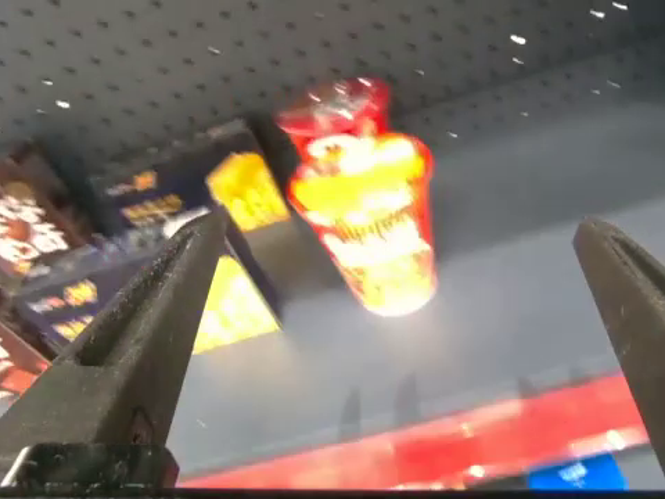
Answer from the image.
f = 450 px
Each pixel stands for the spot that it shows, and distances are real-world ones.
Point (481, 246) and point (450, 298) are 6 centimeters apart.
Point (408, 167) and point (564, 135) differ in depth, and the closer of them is point (408, 167).
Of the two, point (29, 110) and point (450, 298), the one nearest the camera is point (450, 298).
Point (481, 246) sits 36 centimeters from the camera.
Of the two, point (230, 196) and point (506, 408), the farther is point (230, 196).
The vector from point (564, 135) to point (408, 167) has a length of 25 centimeters.
